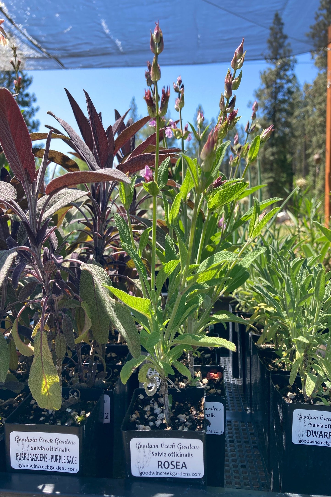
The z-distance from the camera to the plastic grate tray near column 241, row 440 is 483mm.
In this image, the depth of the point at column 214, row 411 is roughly 424mm.
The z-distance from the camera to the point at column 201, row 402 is 422mm.
